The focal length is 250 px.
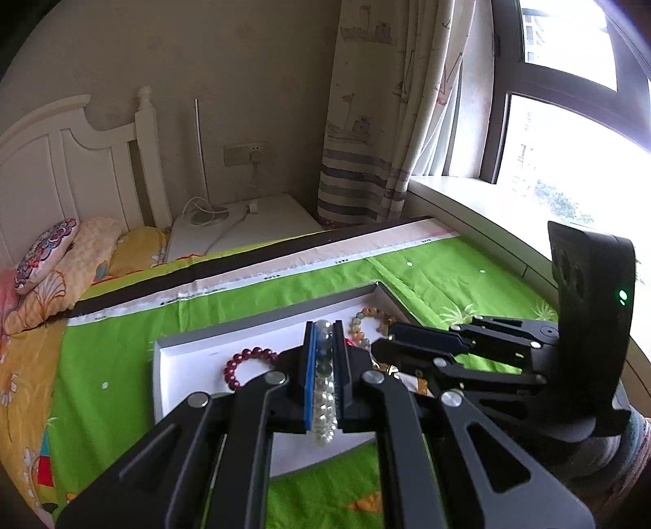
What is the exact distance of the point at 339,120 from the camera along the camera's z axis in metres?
0.714

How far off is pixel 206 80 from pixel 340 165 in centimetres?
61.6

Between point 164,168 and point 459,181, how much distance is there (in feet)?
3.497

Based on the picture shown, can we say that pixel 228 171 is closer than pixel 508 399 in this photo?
No

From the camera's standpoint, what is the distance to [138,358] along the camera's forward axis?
0.759ft

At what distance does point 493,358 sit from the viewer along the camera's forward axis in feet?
0.458

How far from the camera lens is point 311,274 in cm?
38.3

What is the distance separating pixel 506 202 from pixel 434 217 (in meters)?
0.259

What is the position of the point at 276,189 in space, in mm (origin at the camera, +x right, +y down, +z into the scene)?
(-210, -340, 1037)

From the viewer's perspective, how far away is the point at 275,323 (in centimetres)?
28.4

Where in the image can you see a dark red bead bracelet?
(243, 364)

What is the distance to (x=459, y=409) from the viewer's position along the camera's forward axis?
0.057 metres

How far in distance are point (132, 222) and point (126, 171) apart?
8.46 inches

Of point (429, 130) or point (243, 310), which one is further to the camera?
point (429, 130)

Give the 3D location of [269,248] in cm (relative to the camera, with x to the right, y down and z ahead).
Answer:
(-9.9, -3.4, 43.9)

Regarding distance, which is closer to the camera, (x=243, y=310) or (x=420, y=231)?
(x=243, y=310)

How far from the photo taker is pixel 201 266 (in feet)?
1.272

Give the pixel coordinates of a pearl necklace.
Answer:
(324, 402)

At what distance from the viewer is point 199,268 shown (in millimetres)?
383
